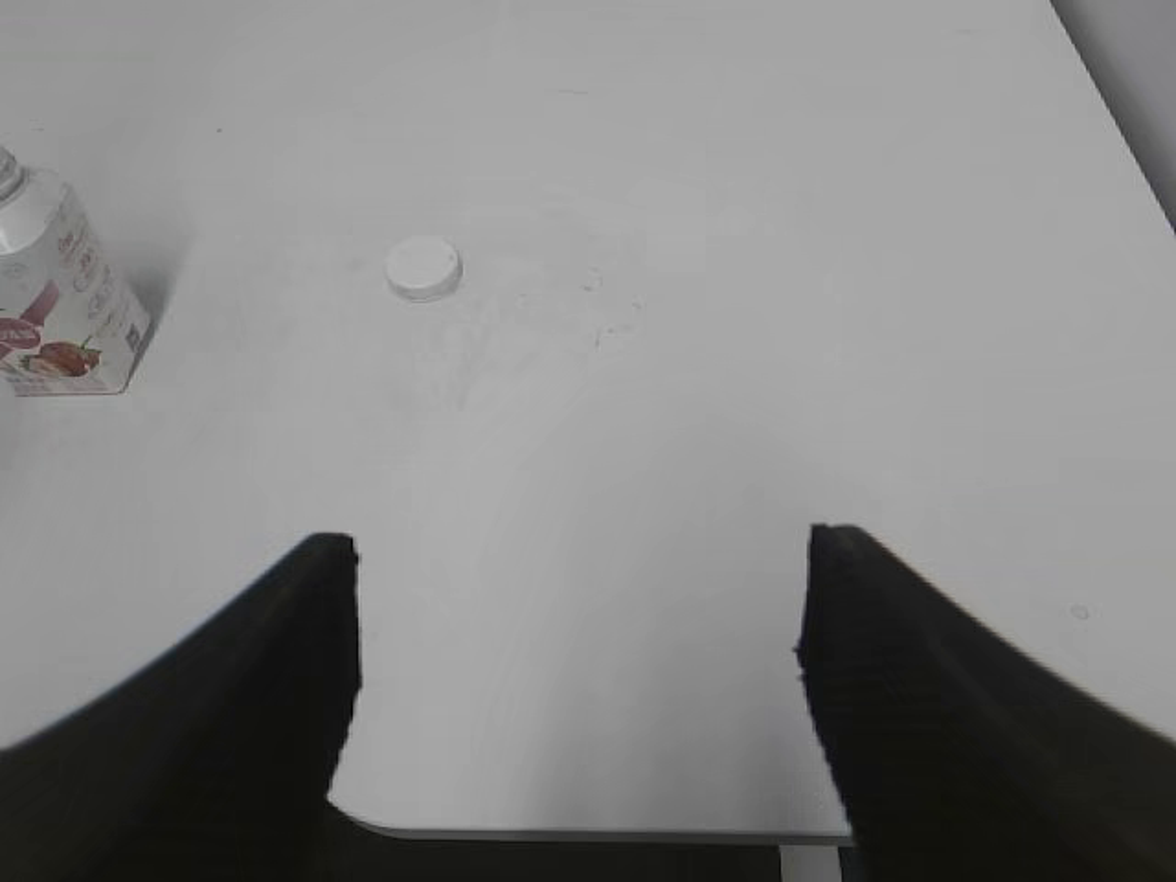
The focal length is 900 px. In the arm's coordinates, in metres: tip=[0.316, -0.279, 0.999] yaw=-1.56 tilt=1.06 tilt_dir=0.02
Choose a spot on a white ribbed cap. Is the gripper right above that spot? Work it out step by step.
White ribbed cap: at (10, 169)
Going straight down, the gripper lands: below the picture
Gap right in the picture ≈ -0.231 m
Gap up in the picture ≈ 0.251 m
Picture right, in the arm's axes = (cos(yaw), sin(yaw)) = (cos(-1.56), sin(-1.56)) = (0.011, -1.000)
Picture up, in the arm's axes = (-sin(yaw), cos(yaw)) = (1.000, 0.011)
Move = gap right × picture right + gap up × picture up = -0.231 × (0.011, -1.000) + 0.251 × (1.000, 0.011) = (0.248, 0.234) m
Goal = tip + move = (0.316, -0.279) + (0.248, 0.234) = (0.564, -0.045) m
Length of the move = √(0.248² + 0.234²) = 0.341 m
Lined up (within 0.02 m)? 0.341 ≥ 0.02, so no
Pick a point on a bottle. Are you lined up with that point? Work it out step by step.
Bottle: at (76, 326)
Going straight down, the gripper lands: below the picture
Gap right in the picture ≈ -0.230 m
Gap up in the picture ≈ 0.227 m
Picture right, in the arm's axes = (cos(yaw), sin(yaw)) = (cos(-1.56), sin(-1.56)) = (0.011, -1.000)
Picture up, in the arm's axes = (-sin(yaw), cos(yaw)) = (1.000, 0.011)
Move = gap right × picture right + gap up × picture up = -0.230 × (0.011, -1.000) + 0.227 × (1.000, 0.011) = (0.224, 0.232) m
Goal = tip + move = (0.316, -0.279) + (0.224, 0.232) = (0.540, -0.047) m
Length of the move = √(0.224² + 0.232²) = 0.322 m
Lined up (within 0.02 m)? 0.322 ≥ 0.02, so no
